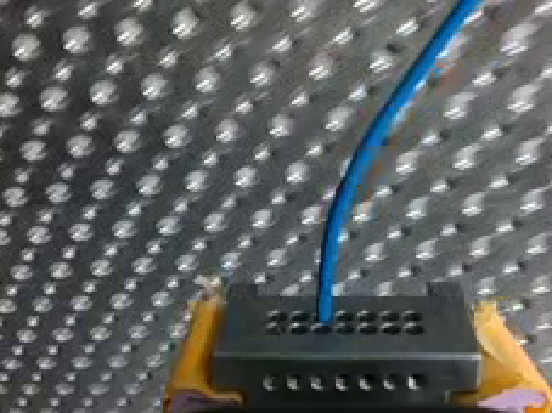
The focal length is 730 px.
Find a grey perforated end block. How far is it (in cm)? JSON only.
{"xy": [390, 355], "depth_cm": 11.0}
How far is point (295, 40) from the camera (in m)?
0.228
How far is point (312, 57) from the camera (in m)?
0.231
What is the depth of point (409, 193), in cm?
25.8
